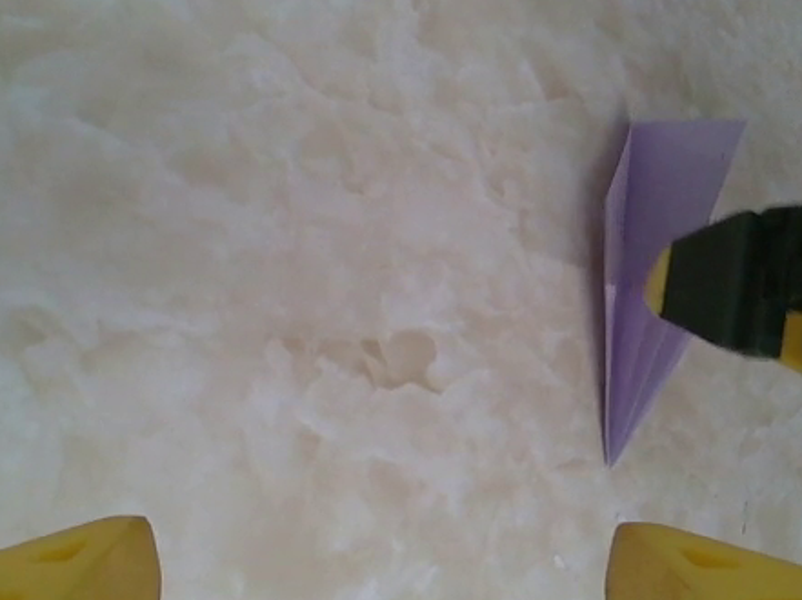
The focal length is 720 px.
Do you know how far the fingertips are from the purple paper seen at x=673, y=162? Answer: 36.8 cm
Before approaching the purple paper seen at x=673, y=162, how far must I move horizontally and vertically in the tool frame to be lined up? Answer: 16.4 cm right, 3.8 cm down
